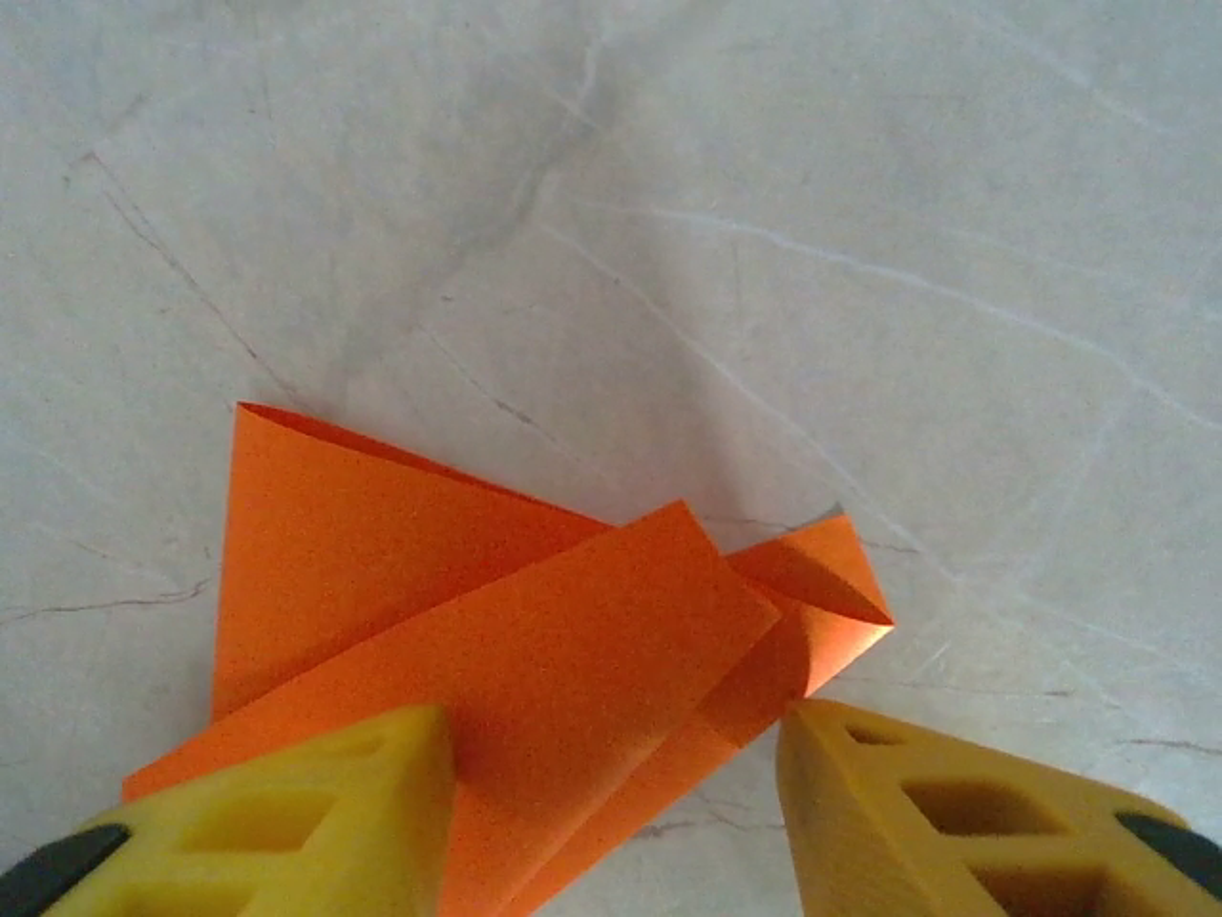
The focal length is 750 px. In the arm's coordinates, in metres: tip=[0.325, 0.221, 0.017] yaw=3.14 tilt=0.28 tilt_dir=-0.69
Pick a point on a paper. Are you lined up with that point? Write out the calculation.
Paper: at (604, 663)
Spot straight below the gripper: (614, 744)
Error right in the image: about 0.000 m
Error up in the image: about 0.013 m
Image right, in the arm's axes = (cos(yaw), sin(yaw)) = (cos(3.14), sin(3.14)) = (-1.000, 0.002)
Image up, in the arm's axes = (-sin(yaw), cos(yaw)) = (-0.002, -1.000)
Move = error right * image right + error up * image up = 0.000 * (-1.000, 0.002) + 0.013 * (-0.002, -1.000) = (0.000, -0.013) m
New position = tip + move = (0.325, 0.221) + (0.000, -0.013) = (0.325, 0.208) m
Distance to move = sqrt(0.000^2 + (-0.013)^2) = 0.013 m
Lined up (within 0.02 m)? 0.013 < 0.02, so yes
